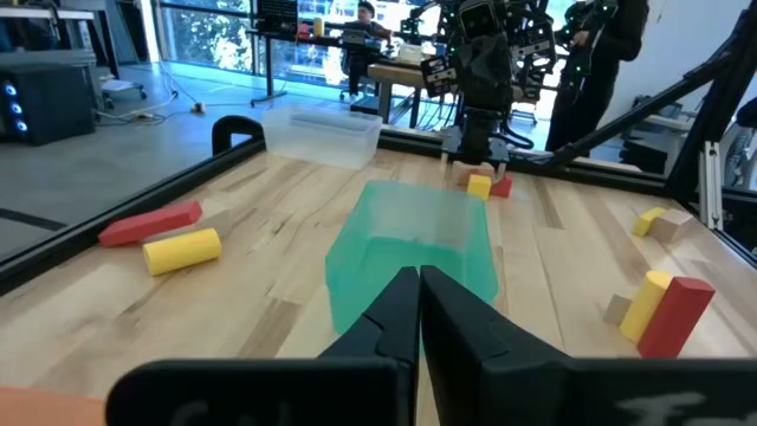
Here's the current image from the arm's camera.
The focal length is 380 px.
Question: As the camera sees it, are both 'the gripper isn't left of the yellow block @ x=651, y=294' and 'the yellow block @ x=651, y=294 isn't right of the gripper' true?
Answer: No

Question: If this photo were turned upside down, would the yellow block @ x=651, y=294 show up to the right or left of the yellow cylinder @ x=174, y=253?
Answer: Left

